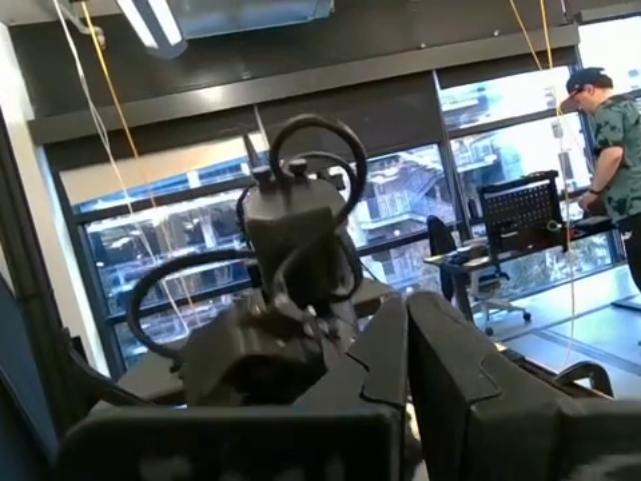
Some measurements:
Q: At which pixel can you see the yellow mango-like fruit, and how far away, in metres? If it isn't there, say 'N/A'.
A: N/A
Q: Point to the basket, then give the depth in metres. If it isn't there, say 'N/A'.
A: N/A
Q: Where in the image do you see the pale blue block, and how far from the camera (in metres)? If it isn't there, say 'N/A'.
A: N/A
